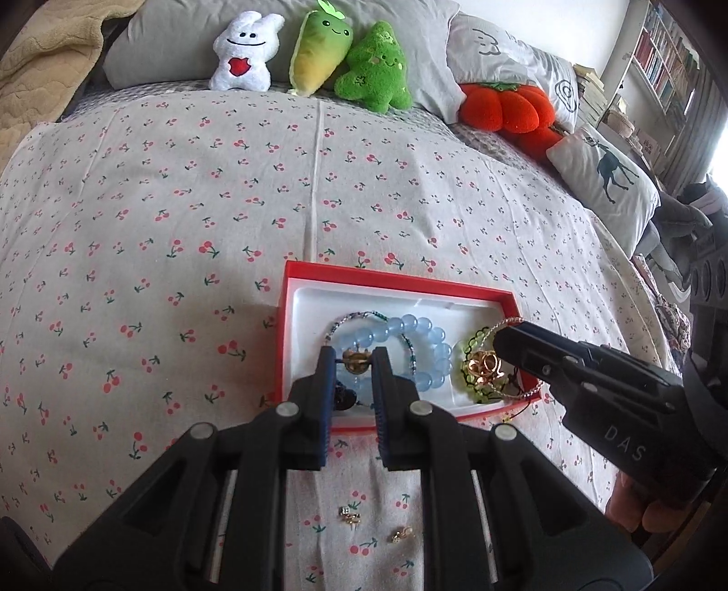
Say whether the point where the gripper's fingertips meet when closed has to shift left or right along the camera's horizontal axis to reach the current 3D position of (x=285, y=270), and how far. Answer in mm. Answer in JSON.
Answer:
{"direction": "left", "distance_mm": 36}

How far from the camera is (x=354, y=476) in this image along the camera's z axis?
0.478 feet

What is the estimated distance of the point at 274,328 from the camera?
186mm

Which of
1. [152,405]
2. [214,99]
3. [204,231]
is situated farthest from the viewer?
[214,99]

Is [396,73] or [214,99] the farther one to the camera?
[396,73]

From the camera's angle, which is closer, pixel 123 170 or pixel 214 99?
pixel 123 170

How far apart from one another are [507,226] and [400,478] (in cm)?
35.5

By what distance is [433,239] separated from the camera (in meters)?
0.284

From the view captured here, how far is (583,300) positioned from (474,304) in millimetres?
303

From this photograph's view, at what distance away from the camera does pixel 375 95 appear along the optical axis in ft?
1.427

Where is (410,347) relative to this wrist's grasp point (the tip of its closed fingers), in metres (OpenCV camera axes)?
(0.037, 0.003, 0.041)

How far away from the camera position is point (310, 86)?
408 millimetres

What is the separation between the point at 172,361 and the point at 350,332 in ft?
0.381

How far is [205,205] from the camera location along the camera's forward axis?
0.741 feet

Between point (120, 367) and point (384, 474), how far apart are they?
0.609 feet

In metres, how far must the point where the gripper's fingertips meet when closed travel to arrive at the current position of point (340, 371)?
0.014

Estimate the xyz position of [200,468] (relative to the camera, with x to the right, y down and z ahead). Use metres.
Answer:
(-0.037, 0.044, 0.050)

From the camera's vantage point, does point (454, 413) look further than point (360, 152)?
No

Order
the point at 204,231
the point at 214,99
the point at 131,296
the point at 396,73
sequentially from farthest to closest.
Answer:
1. the point at 396,73
2. the point at 214,99
3. the point at 204,231
4. the point at 131,296

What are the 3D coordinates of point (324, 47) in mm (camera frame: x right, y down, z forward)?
(-47, -427, 360)

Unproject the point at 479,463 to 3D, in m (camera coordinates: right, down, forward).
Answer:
(0.036, 0.049, 0.061)

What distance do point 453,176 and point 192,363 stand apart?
370mm

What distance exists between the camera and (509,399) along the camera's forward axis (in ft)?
0.538

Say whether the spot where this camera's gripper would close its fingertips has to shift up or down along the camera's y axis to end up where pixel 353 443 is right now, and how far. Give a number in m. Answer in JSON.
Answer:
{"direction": "down", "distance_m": 0.064}

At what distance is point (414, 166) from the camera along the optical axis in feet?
1.055

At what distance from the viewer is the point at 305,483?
13.5 cm

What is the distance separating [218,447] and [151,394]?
11.1 cm
